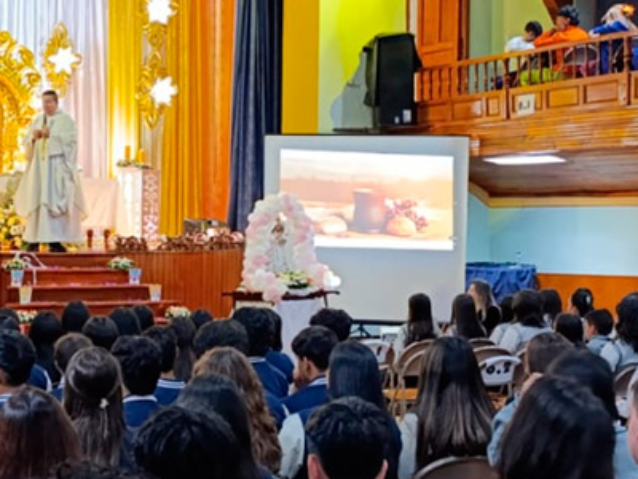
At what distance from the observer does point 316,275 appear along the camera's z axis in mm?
11799

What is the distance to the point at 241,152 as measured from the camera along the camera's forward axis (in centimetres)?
1614

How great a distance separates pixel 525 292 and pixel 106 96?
9728 millimetres

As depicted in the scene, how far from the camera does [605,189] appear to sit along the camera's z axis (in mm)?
15489

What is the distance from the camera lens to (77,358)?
3.81 metres

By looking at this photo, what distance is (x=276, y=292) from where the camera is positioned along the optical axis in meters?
11.3

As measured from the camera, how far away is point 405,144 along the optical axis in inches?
543

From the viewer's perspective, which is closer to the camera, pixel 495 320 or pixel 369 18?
pixel 495 320

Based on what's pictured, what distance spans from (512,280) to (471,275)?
0.63 metres

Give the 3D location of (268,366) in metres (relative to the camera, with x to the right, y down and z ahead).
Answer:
(-0.23, 0.56, 5.85)

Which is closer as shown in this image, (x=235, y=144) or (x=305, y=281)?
(x=305, y=281)

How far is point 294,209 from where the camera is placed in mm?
11879

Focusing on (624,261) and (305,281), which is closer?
(305,281)

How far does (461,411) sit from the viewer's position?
14.1ft

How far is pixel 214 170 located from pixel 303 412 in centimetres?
1249

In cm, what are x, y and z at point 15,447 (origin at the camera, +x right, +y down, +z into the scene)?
(-72, 49, 305)

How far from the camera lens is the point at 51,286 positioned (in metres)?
12.5

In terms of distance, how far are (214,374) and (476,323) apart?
4.33m

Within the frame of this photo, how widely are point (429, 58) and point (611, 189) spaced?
9.05 feet

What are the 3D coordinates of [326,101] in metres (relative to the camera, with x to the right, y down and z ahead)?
(0.07, -1.69, 16.24)

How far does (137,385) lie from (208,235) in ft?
31.0
